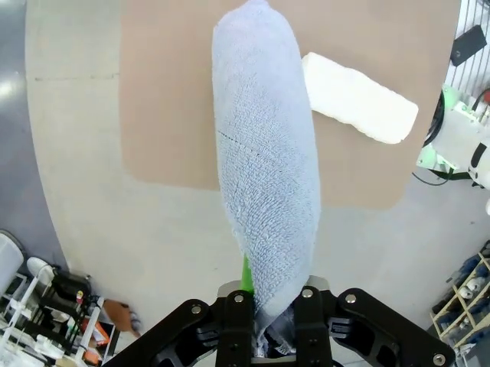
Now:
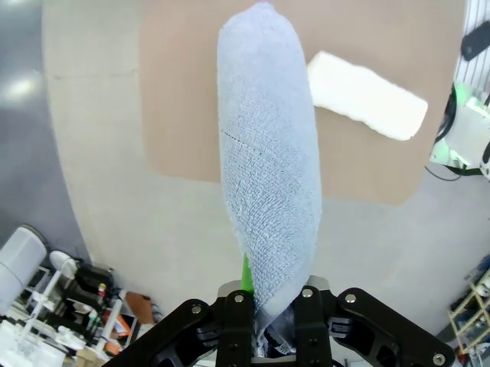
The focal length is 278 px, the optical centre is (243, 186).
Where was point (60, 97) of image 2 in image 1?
[39, 99]
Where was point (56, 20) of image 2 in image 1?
[38, 19]
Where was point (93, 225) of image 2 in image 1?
[70, 231]
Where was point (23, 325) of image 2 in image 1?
[2, 333]
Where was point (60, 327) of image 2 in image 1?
[38, 336]
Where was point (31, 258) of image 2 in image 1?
[7, 265]
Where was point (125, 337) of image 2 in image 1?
[105, 345]
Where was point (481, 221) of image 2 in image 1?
[462, 226]
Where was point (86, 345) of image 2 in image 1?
[65, 354]
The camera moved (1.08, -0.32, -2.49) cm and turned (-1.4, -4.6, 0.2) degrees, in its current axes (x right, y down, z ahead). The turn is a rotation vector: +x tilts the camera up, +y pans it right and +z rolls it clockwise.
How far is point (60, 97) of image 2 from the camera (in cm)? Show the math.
Match in image 1: (39, 99)
Lens distortion: too large to triangulate
Depth by eye ~ 136.1 cm
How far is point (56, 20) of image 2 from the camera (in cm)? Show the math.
Match in image 1: (38, 19)
Lens distortion: too large to triangulate
Depth by eye ~ 110.5 cm
